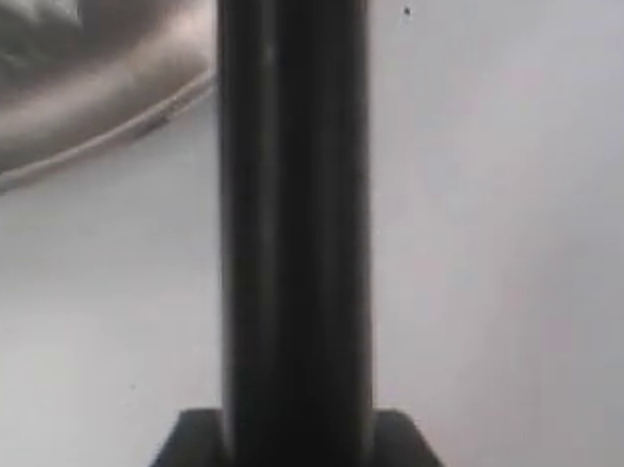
Looking through the camera, pixel (x=565, y=38) is about 20.7 cm away.
Pixel (x=240, y=2) lies at roughly 10.0 cm from the camera.
The depth of pixel (x=623, y=406) is 21.6 cm.
The camera is separated from pixel (x=268, y=297) by 10.0 cm.
A straight line from pixel (x=460, y=388) to pixel (x=155, y=224) would be 7.6 cm long.
The photo places pixel (x=415, y=167) at a depth of 20.9 cm.
The camera's distance to pixel (x=155, y=224) comes out to 20.8 cm.
The camera is separated from pixel (x=460, y=388) by 21.5 cm.
